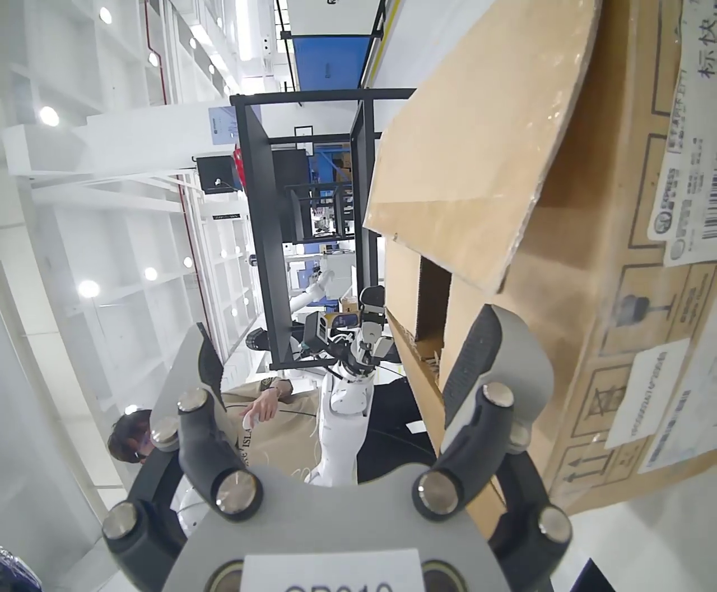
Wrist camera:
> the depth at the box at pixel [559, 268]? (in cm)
10.1 centimeters
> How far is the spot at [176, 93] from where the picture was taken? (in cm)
396.2 centimeters
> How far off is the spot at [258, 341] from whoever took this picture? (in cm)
180.2 centimeters
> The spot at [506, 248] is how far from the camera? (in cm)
8.8 centimeters
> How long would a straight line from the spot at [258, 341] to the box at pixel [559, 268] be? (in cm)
187.6 centimeters
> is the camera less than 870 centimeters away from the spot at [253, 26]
yes
